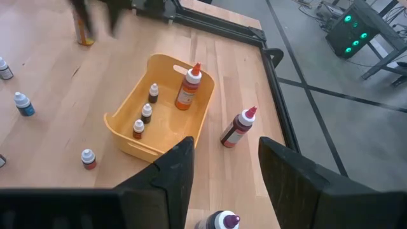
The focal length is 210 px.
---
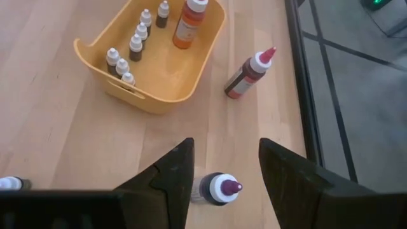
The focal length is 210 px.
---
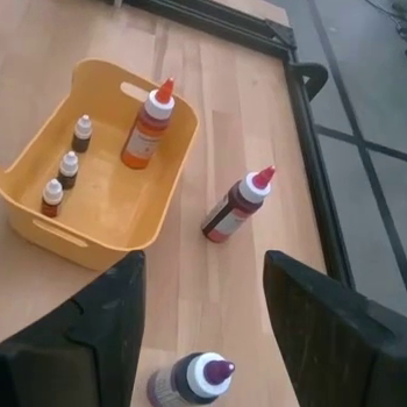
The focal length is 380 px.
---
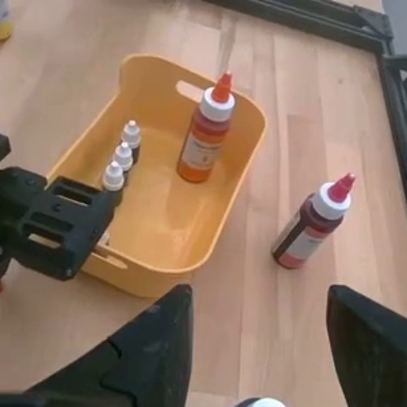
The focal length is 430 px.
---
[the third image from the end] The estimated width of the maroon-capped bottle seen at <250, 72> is 3 cm.
